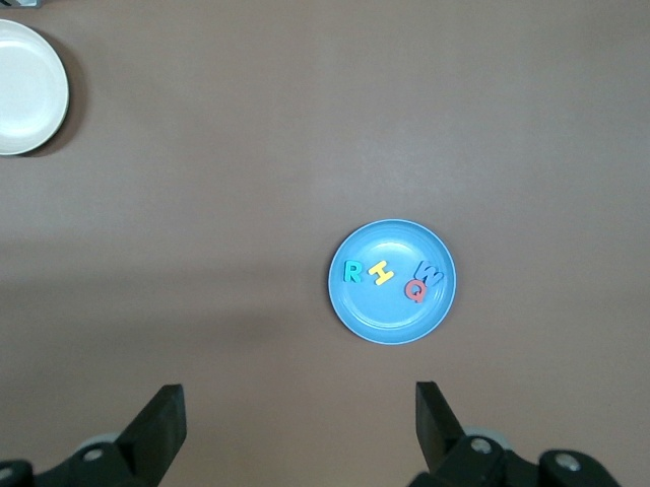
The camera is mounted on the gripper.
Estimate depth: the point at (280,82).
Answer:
60.6 cm or so.
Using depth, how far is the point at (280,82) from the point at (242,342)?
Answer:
I'd say 41.8 cm.
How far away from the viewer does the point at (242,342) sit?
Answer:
The depth is 64.1 cm.
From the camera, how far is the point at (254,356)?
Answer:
The camera is 64.3 cm from the point at (254,356).
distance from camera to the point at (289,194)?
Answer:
Around 62.1 cm.
